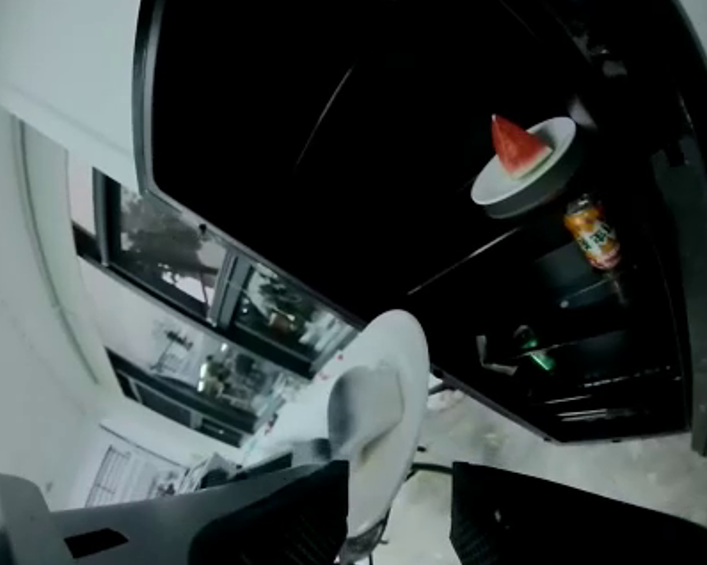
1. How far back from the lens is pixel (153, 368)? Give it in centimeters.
~220.0 cm
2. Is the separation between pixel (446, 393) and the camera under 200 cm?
yes
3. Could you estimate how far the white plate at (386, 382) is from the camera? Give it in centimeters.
~14.9 cm
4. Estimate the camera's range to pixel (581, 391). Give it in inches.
~18.9 in
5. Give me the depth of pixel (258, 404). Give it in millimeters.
~2302 mm
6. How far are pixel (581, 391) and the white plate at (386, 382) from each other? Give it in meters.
~0.663 m
